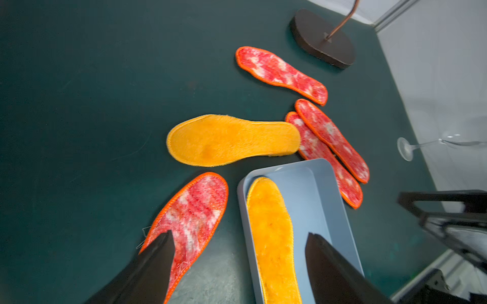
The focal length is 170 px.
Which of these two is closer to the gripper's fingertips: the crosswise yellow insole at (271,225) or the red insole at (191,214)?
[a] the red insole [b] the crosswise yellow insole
a
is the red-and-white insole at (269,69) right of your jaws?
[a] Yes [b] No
a
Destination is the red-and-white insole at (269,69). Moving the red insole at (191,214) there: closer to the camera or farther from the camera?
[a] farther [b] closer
a
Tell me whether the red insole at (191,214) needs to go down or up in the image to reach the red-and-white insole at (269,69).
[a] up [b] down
a
